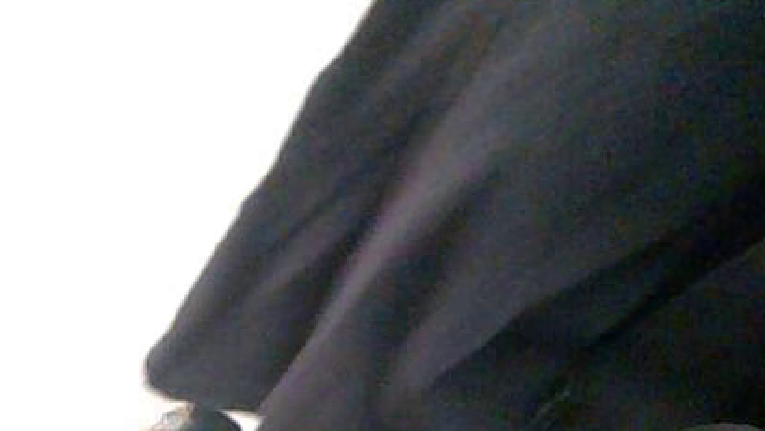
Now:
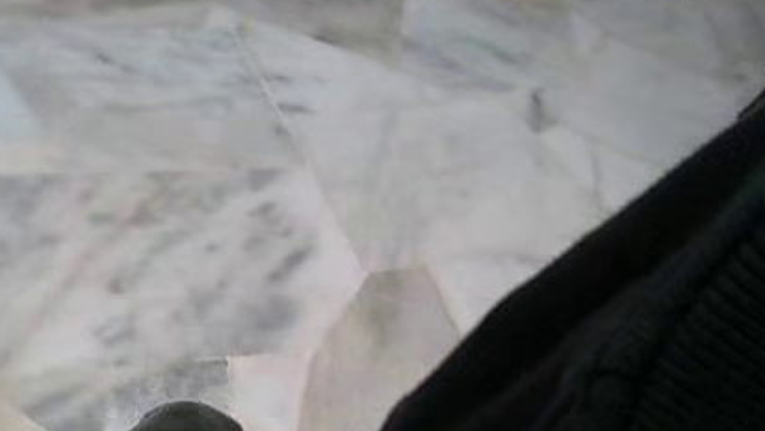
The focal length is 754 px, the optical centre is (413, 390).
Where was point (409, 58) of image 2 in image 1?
out of view
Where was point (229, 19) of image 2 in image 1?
out of view
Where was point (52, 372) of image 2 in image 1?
out of view
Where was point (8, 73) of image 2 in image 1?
out of view
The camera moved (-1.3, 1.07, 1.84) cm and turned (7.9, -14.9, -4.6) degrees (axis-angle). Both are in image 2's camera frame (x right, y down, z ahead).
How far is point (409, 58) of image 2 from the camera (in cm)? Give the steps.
In image 1: out of view, so can't triangulate
Depth ≈ 114.3 cm
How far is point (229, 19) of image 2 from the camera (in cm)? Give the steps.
In image 1: out of view, so can't triangulate
Depth ≈ 111.3 cm
